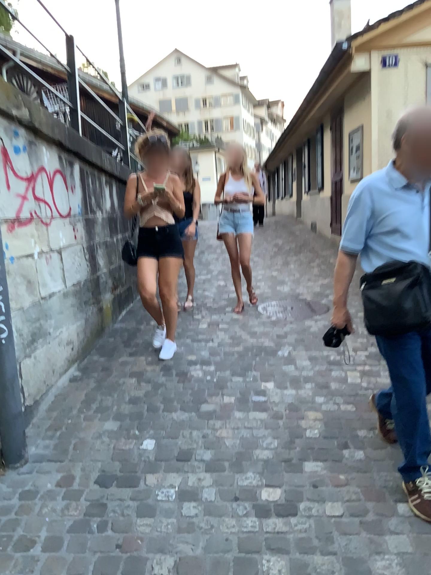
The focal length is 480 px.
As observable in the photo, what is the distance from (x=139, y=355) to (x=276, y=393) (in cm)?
125

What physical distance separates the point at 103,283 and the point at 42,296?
1477mm

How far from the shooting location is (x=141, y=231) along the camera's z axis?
357 cm

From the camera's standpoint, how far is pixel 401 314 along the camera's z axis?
1.84 m

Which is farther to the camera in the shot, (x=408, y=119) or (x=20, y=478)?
(x=20, y=478)

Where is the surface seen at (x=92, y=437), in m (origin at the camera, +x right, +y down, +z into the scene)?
(-0.66, 0.84, 2.56)

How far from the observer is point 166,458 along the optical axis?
2.35 meters

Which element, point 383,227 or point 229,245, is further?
point 229,245

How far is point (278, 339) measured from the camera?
13.4 ft

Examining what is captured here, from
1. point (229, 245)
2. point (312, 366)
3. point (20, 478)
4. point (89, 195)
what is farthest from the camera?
point (229, 245)

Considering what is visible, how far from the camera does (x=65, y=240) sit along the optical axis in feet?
11.1

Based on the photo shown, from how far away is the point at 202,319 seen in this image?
4.72 metres

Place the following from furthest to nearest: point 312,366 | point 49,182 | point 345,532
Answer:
point 312,366 > point 49,182 > point 345,532

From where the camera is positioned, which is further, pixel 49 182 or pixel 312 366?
pixel 312 366

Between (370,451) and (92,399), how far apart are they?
1687 mm

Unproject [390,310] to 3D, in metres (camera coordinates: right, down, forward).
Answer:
(0.68, 0.11, 1.85)

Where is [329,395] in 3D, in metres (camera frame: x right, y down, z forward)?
(0.72, 0.71, 2.99)

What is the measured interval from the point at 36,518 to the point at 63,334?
1475mm

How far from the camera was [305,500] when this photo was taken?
6.59 feet

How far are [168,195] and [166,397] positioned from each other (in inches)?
59.0

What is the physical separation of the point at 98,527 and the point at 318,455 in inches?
42.2

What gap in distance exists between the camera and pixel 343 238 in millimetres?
2066

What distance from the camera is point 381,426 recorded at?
238cm
